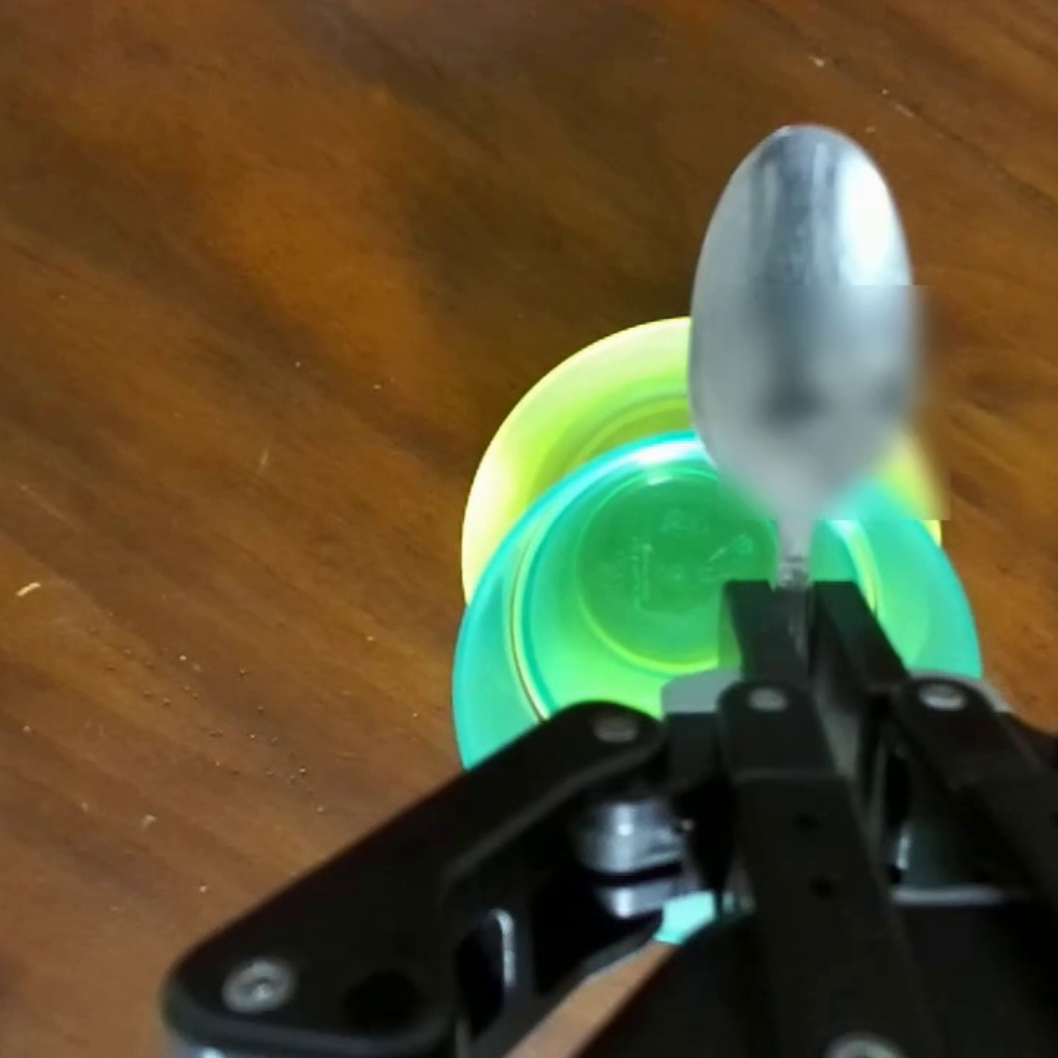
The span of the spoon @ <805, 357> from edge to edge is 34 millimeters.
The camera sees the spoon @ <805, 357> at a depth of 157 millimeters.
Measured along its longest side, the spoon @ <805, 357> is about 69 millimeters.
